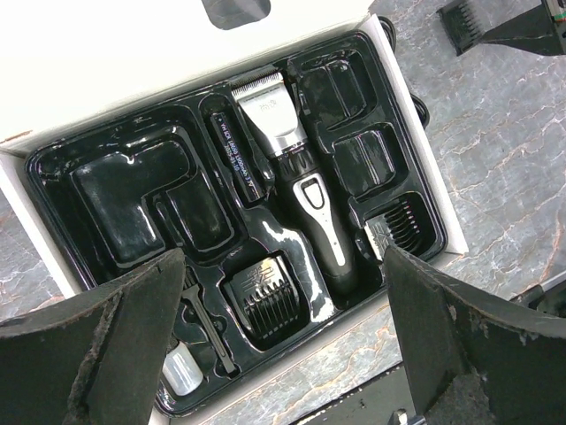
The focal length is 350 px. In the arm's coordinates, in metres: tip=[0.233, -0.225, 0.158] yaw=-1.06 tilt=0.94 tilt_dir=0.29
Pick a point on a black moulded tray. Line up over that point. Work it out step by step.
Black moulded tray: pixel (134, 188)
Where the gripper would land: (245, 243)
Gap right in the picture ~ -0.075 m
Gap up in the picture ~ 0.040 m
Picture right, in the arm's axes = (cos(yaw), sin(yaw)) = (cos(-1.06), sin(-1.06)) = (0.489, -0.872)
Picture up, in the arm's axes = (-sin(yaw), cos(yaw)) = (0.872, 0.489)
Move = gap right * picture right + gap up * picture up = -0.075 * (0.489, -0.872) + 0.040 * (0.872, 0.489) = (-0.002, 0.085) m
New position = tip + move = (0.233, -0.225) + (-0.002, 0.085) = (0.231, -0.140) m
Distance to move = sqrt((-0.002)**2 + 0.085**2) = 0.085 m
Lined up to begin with (within 0.02 m)? 0.085 >= 0.02, so no
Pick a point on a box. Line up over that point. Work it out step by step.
Box: pixel (287, 30)
Where the gripper would land: (245, 243)
Gap right in the picture ~ 0.027 m
Gap up in the picture ~ 0.148 m
Picture right, in the arm's axes = (cos(yaw), sin(yaw)) = (cos(-1.06), sin(-1.06)) = (0.489, -0.872)
Picture up, in the arm's axes = (-sin(yaw), cos(yaw)) = (0.872, 0.489)
Move = gap right * picture right + gap up * picture up = 0.027 * (0.489, -0.872) + 0.148 * (0.872, 0.489) = (0.142, 0.049) m
New position = tip + move = (0.233, -0.225) + (0.142, 0.049) = (0.375, -0.176) m
Distance to move = sqrt(0.142**2 + 0.049**2) = 0.150 m
Lined up to begin with (within 0.02 m)? 0.150 >= 0.02, so no
